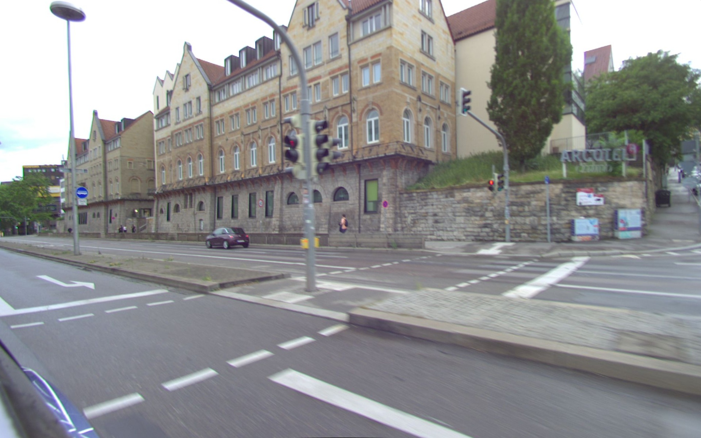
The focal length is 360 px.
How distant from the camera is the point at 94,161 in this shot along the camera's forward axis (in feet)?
217

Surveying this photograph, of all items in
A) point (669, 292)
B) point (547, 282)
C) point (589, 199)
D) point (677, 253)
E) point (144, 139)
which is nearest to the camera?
point (669, 292)

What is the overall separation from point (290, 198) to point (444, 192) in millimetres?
14592

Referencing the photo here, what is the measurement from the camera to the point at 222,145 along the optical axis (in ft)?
125

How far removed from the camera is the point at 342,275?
1049 cm

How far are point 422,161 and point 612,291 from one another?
1933 cm

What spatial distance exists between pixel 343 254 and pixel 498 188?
8.13 metres

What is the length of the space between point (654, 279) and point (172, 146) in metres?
47.1

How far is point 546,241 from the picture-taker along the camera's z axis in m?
17.8

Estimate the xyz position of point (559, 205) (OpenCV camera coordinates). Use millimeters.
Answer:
(10483, -568, 17825)

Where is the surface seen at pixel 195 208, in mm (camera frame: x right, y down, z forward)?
(-16645, -966, 40607)

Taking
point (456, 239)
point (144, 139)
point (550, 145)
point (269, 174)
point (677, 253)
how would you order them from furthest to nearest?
point (144, 139)
point (269, 174)
point (550, 145)
point (456, 239)
point (677, 253)

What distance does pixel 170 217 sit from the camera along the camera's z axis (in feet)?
147

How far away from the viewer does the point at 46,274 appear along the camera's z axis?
497 inches

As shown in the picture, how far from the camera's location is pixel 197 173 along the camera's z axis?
40.9 m

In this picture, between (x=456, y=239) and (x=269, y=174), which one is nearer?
(x=456, y=239)

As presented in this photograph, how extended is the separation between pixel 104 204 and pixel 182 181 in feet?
98.1

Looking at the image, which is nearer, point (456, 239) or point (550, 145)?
point (456, 239)

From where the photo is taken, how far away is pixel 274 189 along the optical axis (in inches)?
1253

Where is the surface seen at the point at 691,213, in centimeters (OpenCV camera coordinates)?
(2363, -30, 2486)

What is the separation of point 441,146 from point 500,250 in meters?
15.1

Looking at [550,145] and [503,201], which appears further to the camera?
[550,145]

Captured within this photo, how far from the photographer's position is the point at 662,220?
22393mm
